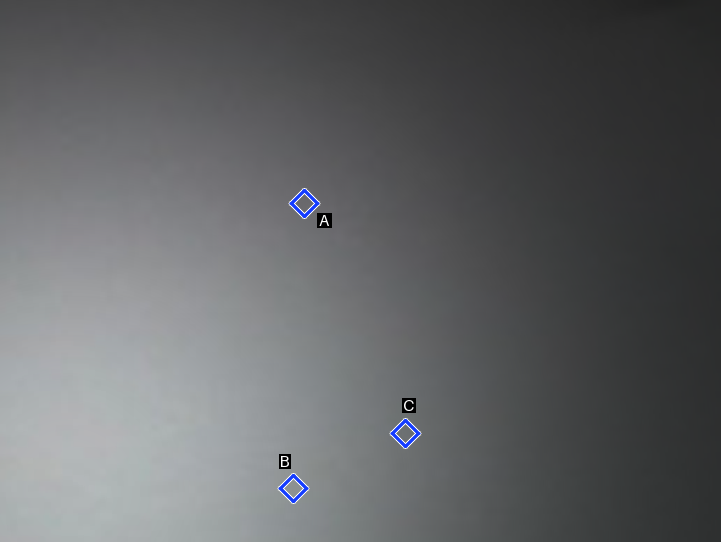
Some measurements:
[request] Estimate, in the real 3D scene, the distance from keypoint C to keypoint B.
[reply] 25 mm
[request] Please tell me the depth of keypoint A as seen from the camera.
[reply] 261 mm
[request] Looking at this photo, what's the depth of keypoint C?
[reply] 219 mm
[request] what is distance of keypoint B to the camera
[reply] 204 mm
